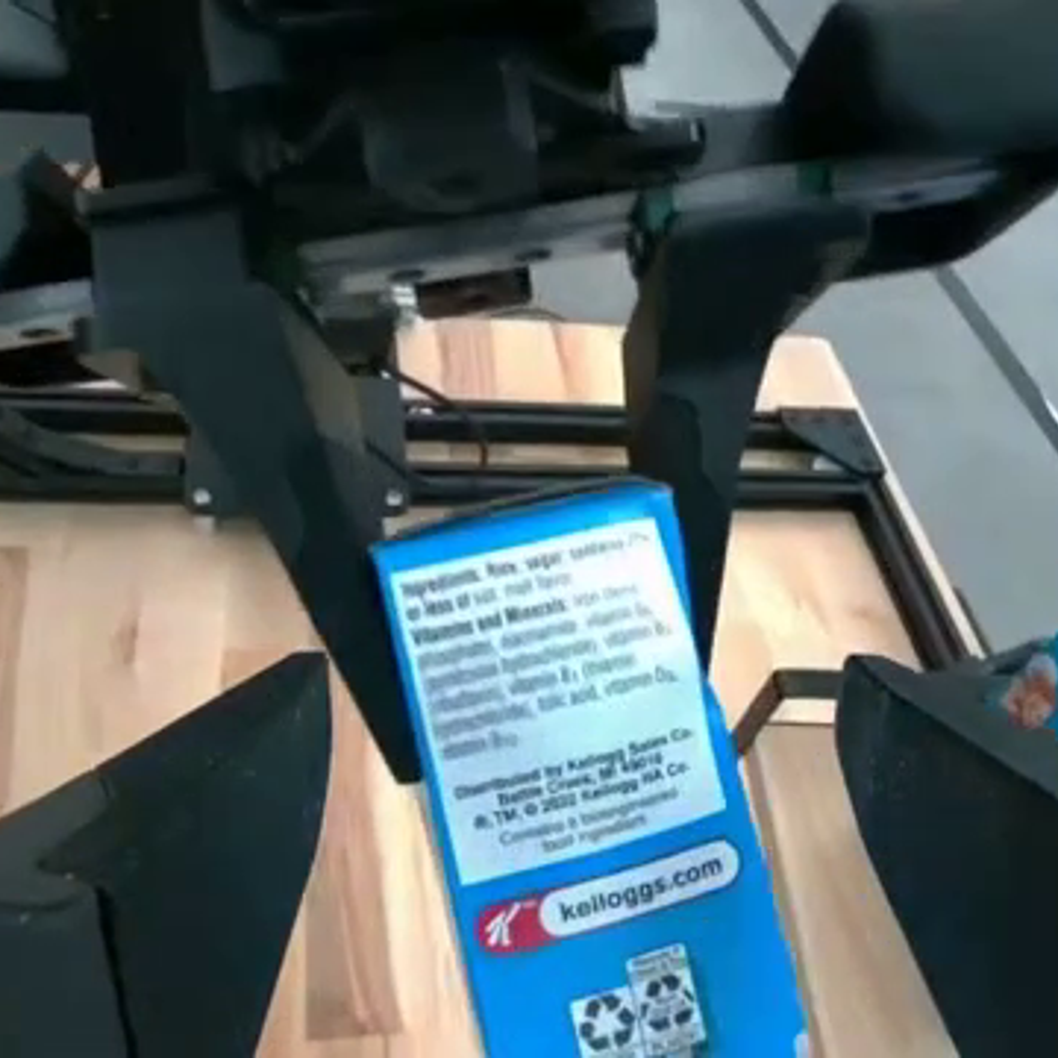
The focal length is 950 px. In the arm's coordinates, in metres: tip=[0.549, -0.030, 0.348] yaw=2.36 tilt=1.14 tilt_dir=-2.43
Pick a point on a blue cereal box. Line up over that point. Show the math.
Blue cereal box: at (592, 818)
Where the gripper would land: (558, 791)
Gap right in the image ≈ 0.005 m
Gap up in the image ≈ -0.002 m
Image right, in the arm's axes = (cos(yaw), sin(yaw)) = (cos(2.36), sin(2.36)) = (-0.710, 0.704)
Image up, in the arm's axes = (-sin(yaw), cos(yaw)) = (-0.704, -0.710)
Move = gap right * image right + gap up * image up = 0.005 * (-0.710, 0.704) + (-0.002) * (-0.704, -0.710) = (-0.002, 0.005) m
Target = tip + move = (0.549, -0.030) + (-0.002, 0.005) = (0.547, -0.025) m
Distance to move = sqrt((-0.002)^2 + 0.005^2) = 0.005 m
Lined up already (within 0.02 m)? 0.005 < 0.02, so yes
